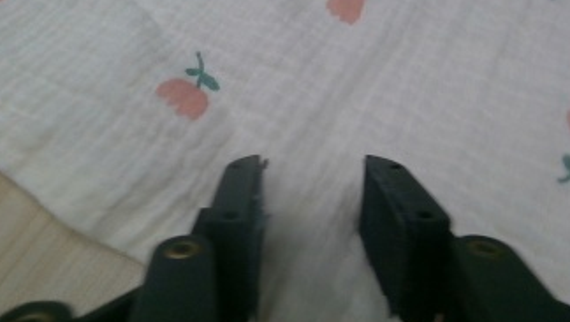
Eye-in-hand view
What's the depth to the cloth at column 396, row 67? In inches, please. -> About 5.5 inches from the camera.
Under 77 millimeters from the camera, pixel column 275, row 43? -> no
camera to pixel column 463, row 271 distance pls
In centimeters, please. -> Depth: 6.2 centimeters.
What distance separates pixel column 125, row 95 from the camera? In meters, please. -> Somewhere near 0.129 meters.
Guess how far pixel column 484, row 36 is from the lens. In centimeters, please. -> I'd say 14.9 centimeters.
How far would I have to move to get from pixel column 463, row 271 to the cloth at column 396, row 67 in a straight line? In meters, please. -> Estimated: 0.095 meters.
